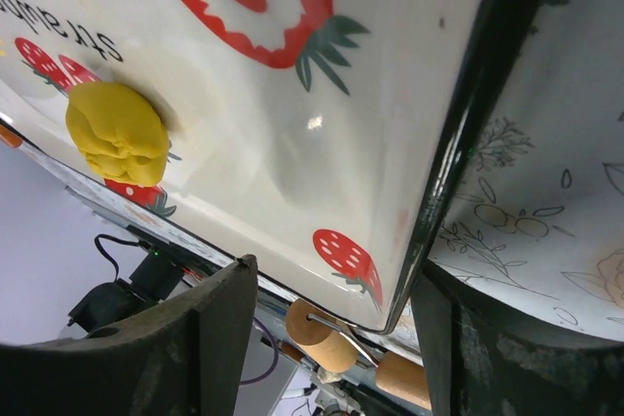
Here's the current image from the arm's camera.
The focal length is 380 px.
In the gripper's forward direction, the gap from the tips to the roller at column 321, row 335 measures 28 mm.
Relative to the jaws, the side-to-side position of the roller at column 321, row 335 is 9 mm to the left.
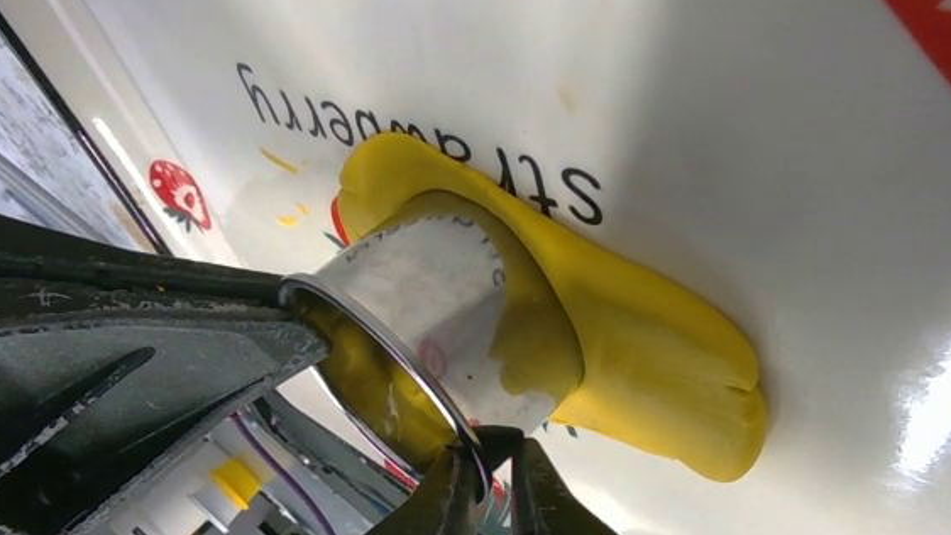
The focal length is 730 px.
Relative to the jaws, the side-to-side position of the yellow dough at column 669, row 397 is 31 mm to the right.
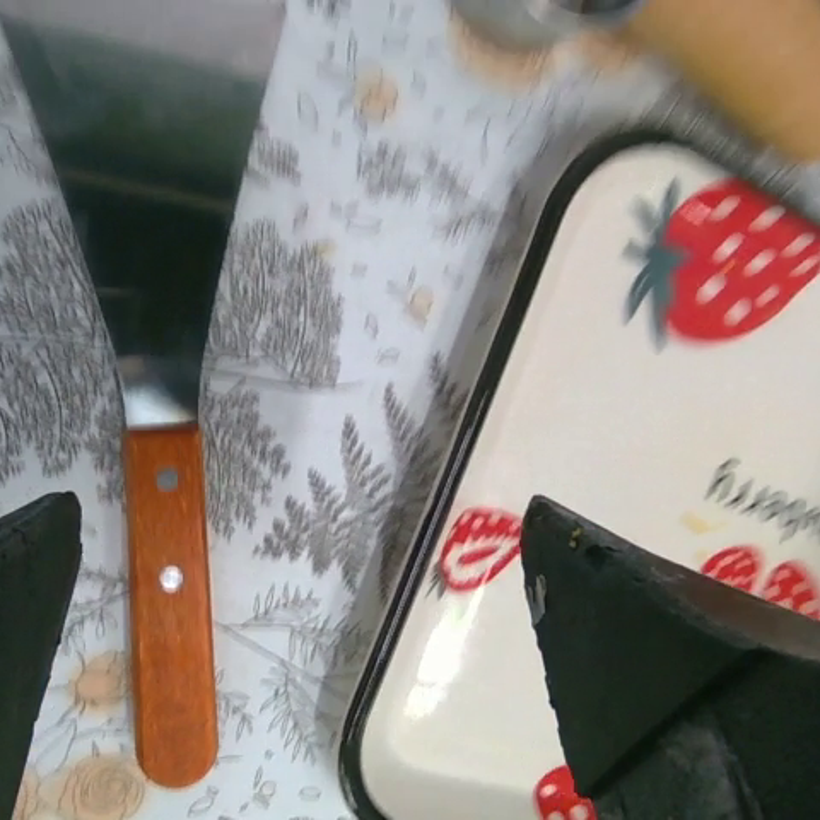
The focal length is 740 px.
Relative to the jaws, the side-to-side position of the tray at column 776, row 436 is 194 mm to the right.
